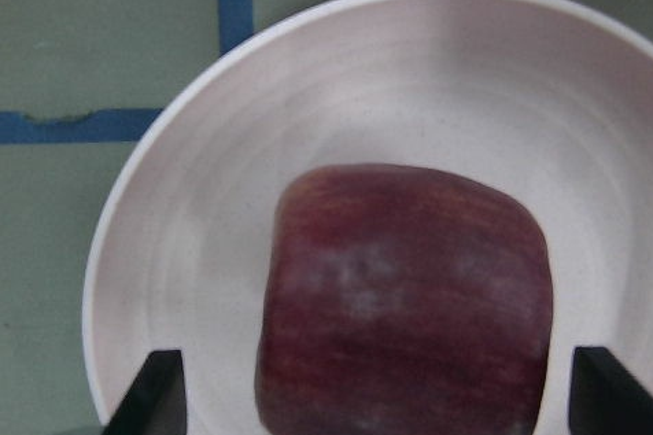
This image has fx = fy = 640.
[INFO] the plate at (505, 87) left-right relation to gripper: Right
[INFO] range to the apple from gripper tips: 1.6 inches
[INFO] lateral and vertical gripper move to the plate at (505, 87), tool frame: Right: 1.5 inches, up: 2.7 inches
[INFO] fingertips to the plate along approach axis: 1.5 inches
